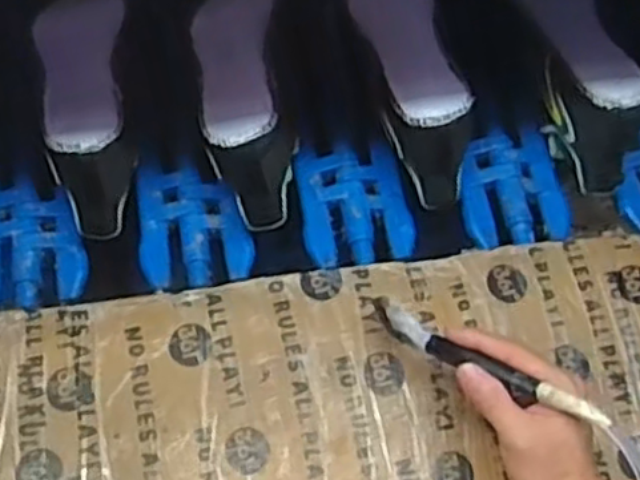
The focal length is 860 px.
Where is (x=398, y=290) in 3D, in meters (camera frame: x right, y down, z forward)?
(0.062, 0.041, 0.683)

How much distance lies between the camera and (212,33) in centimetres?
75.9

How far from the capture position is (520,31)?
2.608 feet

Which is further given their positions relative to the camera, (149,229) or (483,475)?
(149,229)

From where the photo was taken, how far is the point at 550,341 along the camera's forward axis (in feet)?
2.21

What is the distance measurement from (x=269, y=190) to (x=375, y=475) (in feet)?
0.79

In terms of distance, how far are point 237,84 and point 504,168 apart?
254 millimetres

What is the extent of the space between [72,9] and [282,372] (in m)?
0.39

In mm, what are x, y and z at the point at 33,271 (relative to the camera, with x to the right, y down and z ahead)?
(-239, 27, 707)

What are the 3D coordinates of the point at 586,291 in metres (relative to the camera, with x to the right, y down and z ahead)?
(0.214, 0.043, 0.696)

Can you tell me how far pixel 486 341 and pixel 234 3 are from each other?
15.56 inches

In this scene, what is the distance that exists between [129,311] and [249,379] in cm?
10.9

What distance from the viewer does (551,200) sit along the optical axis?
0.78 m

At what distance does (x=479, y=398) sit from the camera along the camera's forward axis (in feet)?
1.89

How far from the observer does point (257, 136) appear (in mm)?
659

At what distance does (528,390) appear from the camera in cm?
56.6

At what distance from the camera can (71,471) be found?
1.984 ft

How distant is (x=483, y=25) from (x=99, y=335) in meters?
0.46

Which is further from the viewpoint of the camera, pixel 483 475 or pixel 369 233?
pixel 369 233

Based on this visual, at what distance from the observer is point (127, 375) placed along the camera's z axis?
0.64 metres
